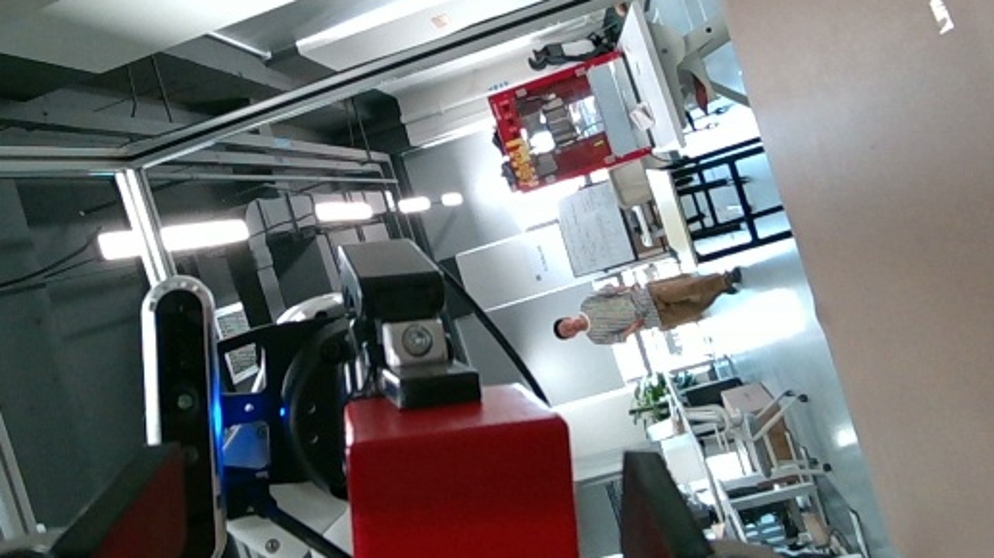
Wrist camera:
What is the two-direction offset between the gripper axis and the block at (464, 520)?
Right 0.5 inches and down 1.0 inches.
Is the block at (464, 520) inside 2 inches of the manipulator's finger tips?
Yes.
